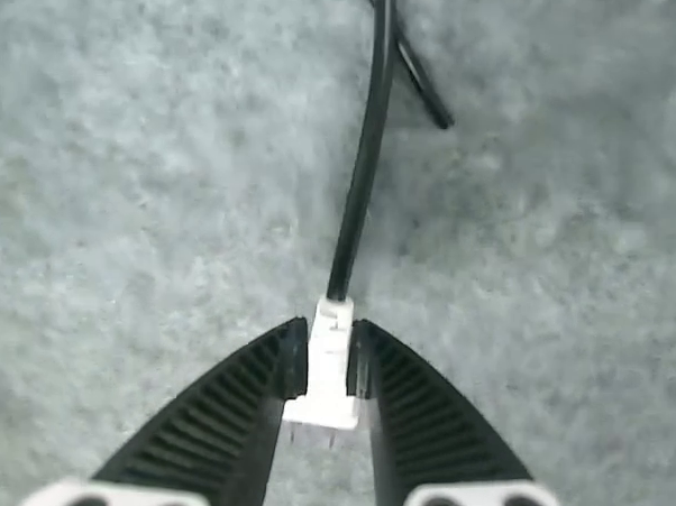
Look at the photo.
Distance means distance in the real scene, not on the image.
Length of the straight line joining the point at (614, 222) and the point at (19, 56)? 0.157 m
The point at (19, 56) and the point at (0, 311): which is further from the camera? The point at (0, 311)
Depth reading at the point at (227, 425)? 0.092 m
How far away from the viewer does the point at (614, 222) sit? 0.133 m
